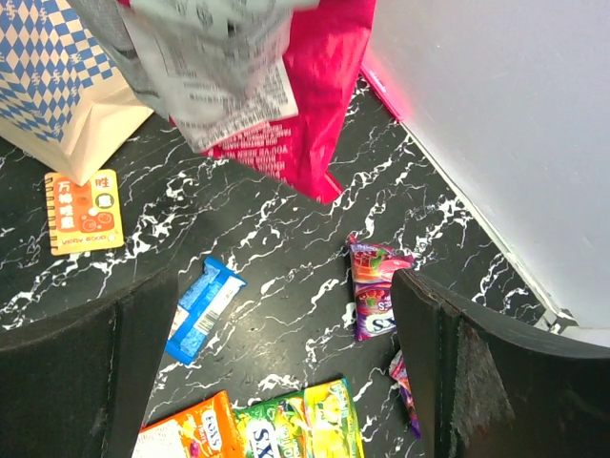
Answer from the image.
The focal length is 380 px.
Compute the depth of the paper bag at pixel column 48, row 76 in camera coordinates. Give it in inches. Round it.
13 inches
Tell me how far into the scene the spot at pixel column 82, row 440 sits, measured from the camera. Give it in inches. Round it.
3 inches
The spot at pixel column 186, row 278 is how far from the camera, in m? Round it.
0.49 metres
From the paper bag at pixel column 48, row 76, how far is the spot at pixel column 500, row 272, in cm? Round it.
68 centimetres
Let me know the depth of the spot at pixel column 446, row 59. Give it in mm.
550 millimetres
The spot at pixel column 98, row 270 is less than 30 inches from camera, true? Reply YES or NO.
YES
